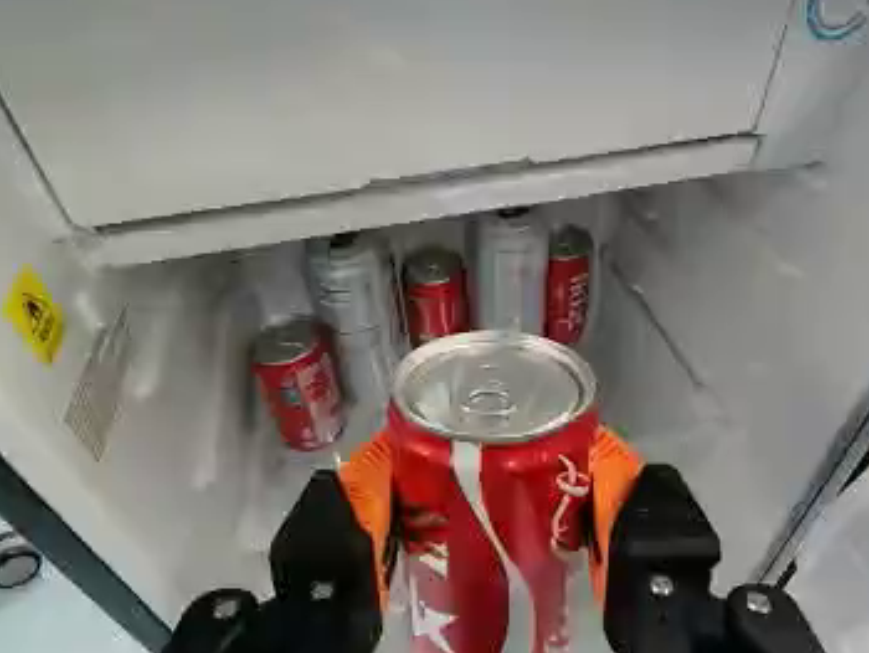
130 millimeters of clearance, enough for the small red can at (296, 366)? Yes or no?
yes

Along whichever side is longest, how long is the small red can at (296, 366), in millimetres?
~102 millimeters

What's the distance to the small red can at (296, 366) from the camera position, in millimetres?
~422 millimeters

